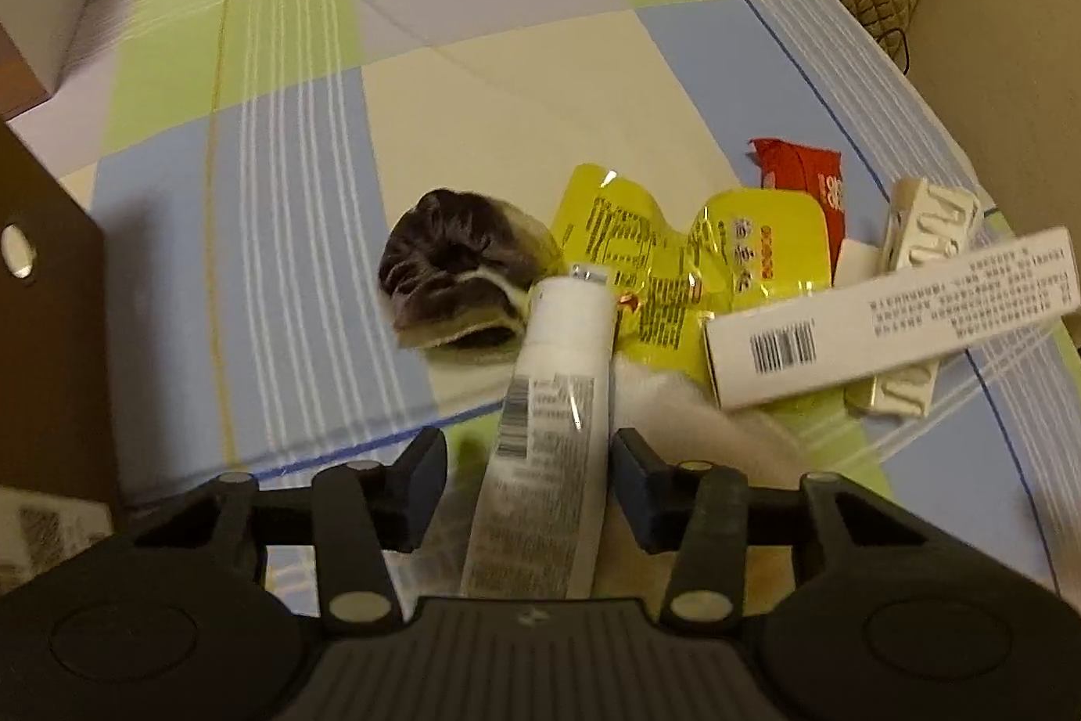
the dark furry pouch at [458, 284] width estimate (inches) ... 2
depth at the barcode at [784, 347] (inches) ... 6
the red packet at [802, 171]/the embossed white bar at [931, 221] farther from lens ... red packet
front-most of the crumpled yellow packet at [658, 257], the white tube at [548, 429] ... white tube
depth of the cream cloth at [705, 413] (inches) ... 6
